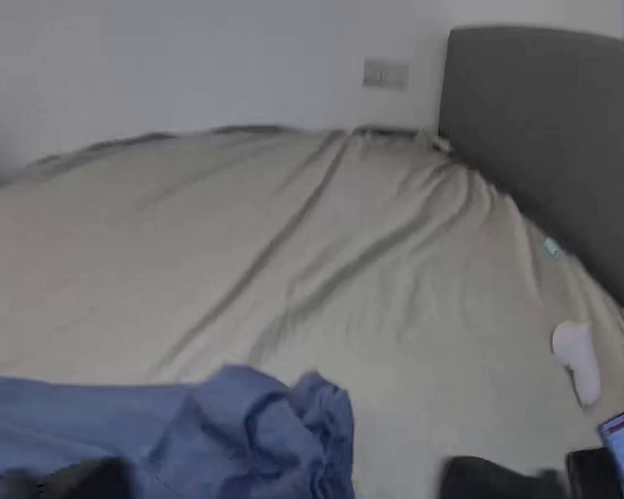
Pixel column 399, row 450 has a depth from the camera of 27 cm.
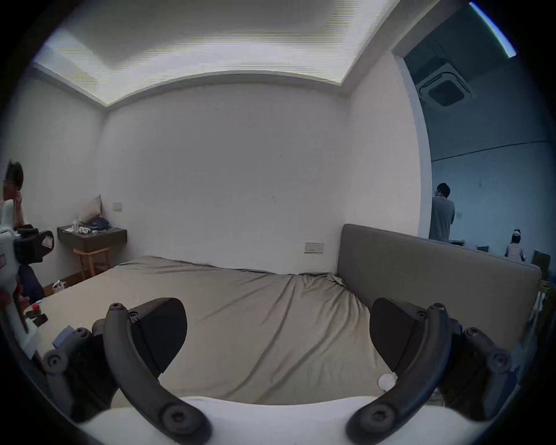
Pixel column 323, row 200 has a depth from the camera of 145 cm.
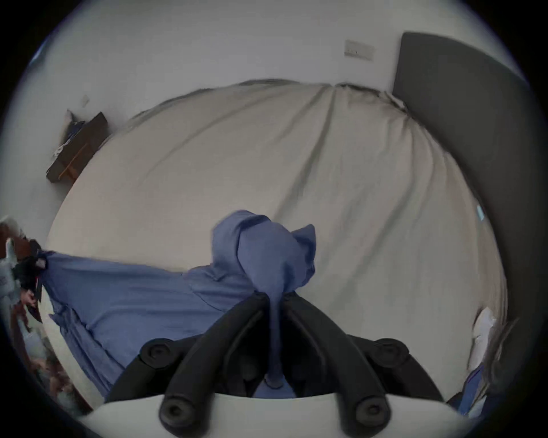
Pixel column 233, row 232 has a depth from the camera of 14 cm.
